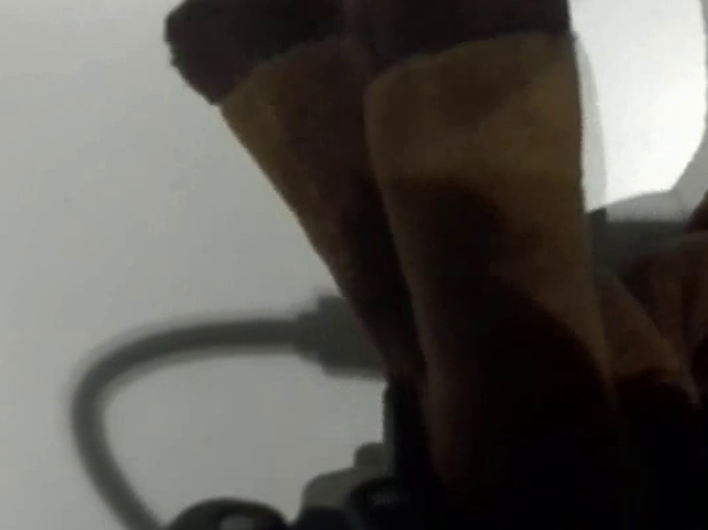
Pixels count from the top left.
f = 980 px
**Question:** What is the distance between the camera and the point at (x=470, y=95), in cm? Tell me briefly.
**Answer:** The depth is 12.9 cm.

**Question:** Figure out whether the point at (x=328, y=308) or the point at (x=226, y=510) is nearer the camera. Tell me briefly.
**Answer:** The point at (x=226, y=510) sits closer.

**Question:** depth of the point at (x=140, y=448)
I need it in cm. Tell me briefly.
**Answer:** Roughly 19.6 cm.

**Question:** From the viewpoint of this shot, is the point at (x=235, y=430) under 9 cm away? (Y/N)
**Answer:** N

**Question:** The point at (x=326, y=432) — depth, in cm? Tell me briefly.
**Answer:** That's 19.3 cm.

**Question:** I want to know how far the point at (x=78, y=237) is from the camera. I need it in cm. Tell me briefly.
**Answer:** The depth is 18.6 cm.

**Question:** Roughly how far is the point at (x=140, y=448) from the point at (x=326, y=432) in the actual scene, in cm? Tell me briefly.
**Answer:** approx 3.7 cm

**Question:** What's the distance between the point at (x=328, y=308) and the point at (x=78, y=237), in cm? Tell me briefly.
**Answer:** Around 4.9 cm.

